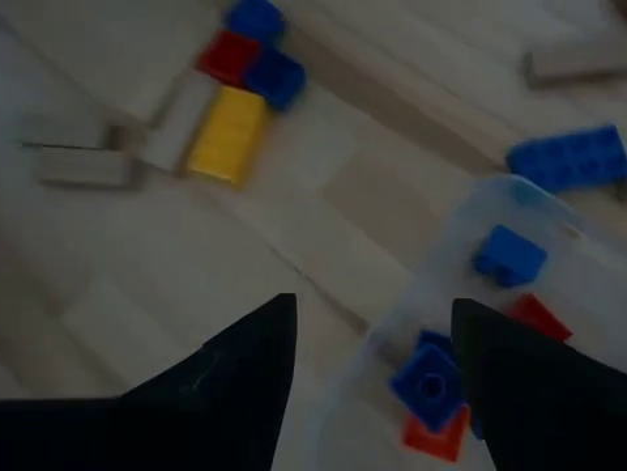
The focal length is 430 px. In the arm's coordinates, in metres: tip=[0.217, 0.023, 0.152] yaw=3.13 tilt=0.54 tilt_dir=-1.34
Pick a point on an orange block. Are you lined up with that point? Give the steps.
Orange block: pixel (442, 444)
Where the gripper would land: (392, 309)
Error right in the picture ≈ 0.027 m
Error up in the picture ≈ -0.073 m
Picture right, in the arm's axes = (cos(yaw), sin(yaw)) = (cos(3.13), sin(3.13)) = (-1.000, 0.012)
Picture up, in the arm's axes = (-sin(yaw), cos(yaw)) = (-0.012, -1.000)
Move = error right × picture right + error up × picture up = 0.027 × (-1.000, 0.012) + (-0.073) × (-0.012, -1.000) = (-0.026, 0.073) m
Target = tip + move = (0.217, 0.023) + (-0.026, 0.073) = (0.191, 0.096) m
Distance to move = √((-0.026)² + 0.073²) = 0.077 m
Lined up (within 0.02 m)? 0.077 ≥ 0.02, so no
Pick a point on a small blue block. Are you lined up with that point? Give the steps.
Small blue block: pixel (508, 259)
Where the gripper would land: (392, 309)
Error right in the picture ≈ 0.066 m
Error up in the picture ≈ 0.028 m
Picture right, in the arm's axes = (cos(yaw), sin(yaw)) = (cos(3.13), sin(3.13)) = (-1.000, 0.012)
Picture up, in the arm's axes = (-sin(yaw), cos(yaw)) = (-0.012, -1.000)
Move = error right × picture right + error up × picture up = 0.066 × (-1.000, 0.012) + 0.028 × (-0.012, -1.000) = (-0.066, -0.027) m
Target = tip + move = (0.217, 0.023) + (-0.066, -0.027) = (0.151, -0.004) m
Distance to move = √((-0.066)² + (-0.027)²) = 0.071 m
Lined up (within 0.02 m)? 0.071 ≥ 0.02, so no
